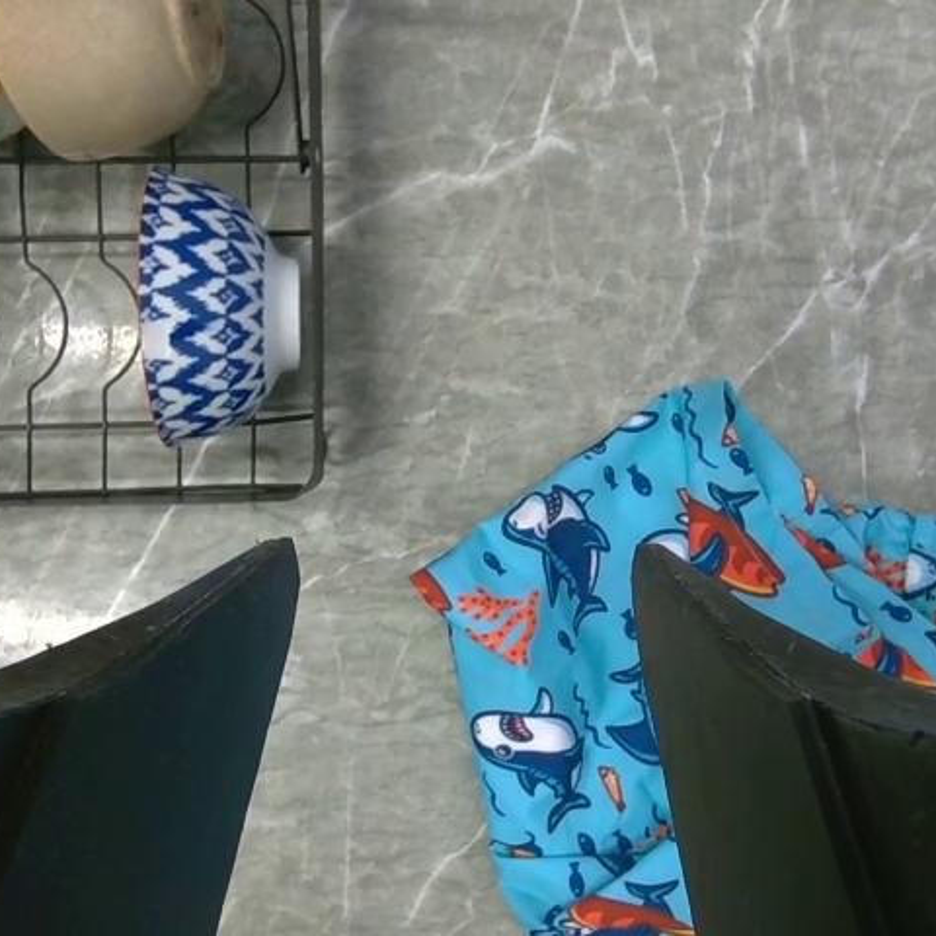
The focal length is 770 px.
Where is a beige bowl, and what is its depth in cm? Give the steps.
Pixel: (106, 77)
Edge pixels: (0, 80), (217, 80)
Span in pixels = 217 - 0 = 217 px
Real span ≈ 8.3 cm
Distance = focal length × real span / span in pixels = 770 × 8.3 / 217 = 29.5 cm
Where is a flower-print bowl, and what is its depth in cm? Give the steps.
Pixel: (219, 291)
Edge pixels: (219, 190), (219, 431)
Span in pixels = 431 - 190 = 241 px
Real span ≈ 9.6 cm
Distance = focal length × real span / span in pixels = 770 × 9.6 / 241 = 30.7 cm
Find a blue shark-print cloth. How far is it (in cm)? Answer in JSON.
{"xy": [894, 585], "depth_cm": 38.5}
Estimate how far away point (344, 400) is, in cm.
40.2
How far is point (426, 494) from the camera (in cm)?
40.8
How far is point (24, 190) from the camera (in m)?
0.375
